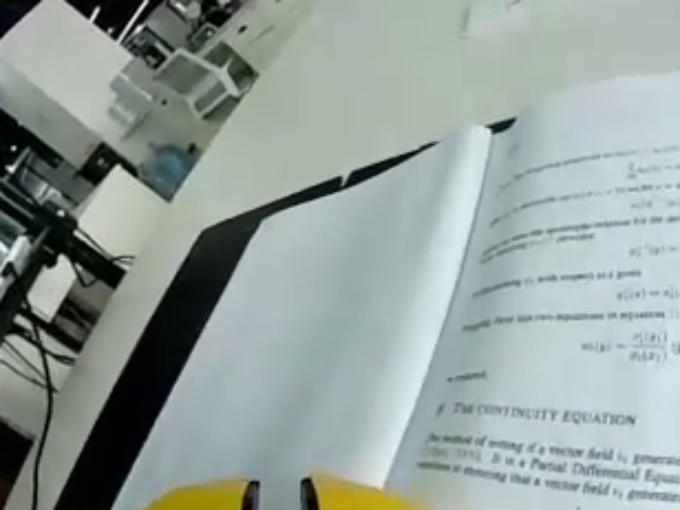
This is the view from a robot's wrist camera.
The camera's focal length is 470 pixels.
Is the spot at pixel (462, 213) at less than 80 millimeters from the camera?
no

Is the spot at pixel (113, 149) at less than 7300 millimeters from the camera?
yes

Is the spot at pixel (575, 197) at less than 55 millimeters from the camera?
no

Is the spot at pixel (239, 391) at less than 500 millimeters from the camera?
yes

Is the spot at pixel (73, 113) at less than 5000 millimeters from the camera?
yes

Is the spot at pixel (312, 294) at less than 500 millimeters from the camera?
yes

